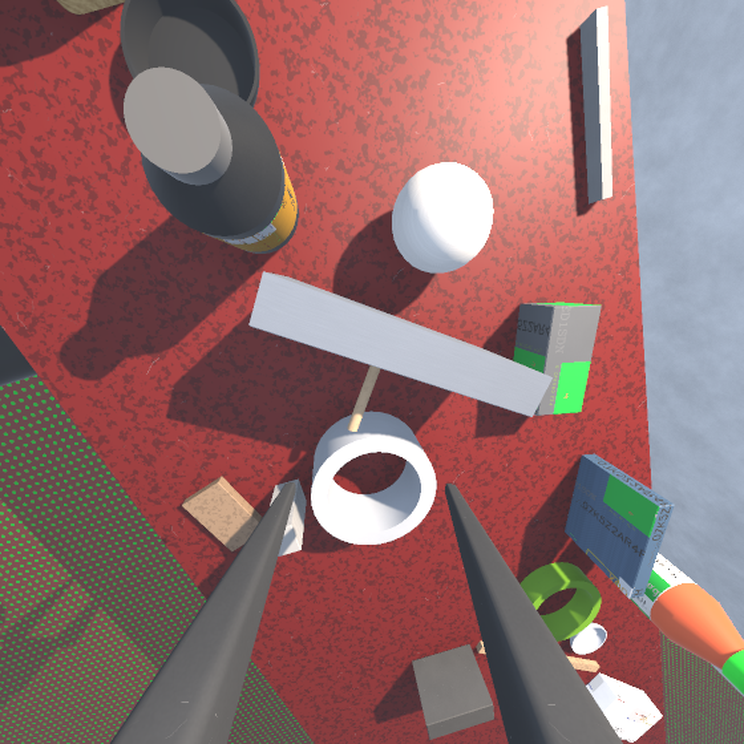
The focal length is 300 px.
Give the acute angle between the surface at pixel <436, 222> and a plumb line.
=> approximately 64°
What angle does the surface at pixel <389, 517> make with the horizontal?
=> approximately 90°
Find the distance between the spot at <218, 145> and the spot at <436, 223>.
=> approximately 12 centimeters
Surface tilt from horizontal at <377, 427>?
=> approximately 90°
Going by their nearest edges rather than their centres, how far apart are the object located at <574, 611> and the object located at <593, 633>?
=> approximately 3 centimeters
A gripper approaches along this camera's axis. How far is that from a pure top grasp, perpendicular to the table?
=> approximately 18°
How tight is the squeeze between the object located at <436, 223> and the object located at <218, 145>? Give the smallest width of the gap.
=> approximately 6 centimeters
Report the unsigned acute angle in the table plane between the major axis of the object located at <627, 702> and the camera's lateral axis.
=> approximately 35°
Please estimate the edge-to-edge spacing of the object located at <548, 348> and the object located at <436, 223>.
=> approximately 7 centimeters
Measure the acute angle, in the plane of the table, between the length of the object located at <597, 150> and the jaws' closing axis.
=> approximately 74°
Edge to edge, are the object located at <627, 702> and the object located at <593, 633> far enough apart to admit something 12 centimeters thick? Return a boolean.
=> false
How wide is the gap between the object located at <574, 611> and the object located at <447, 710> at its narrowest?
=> approximately 7 centimeters
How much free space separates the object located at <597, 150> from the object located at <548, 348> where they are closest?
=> approximately 8 centimeters
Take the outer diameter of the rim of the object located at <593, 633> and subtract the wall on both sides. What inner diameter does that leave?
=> approximately 5 centimeters
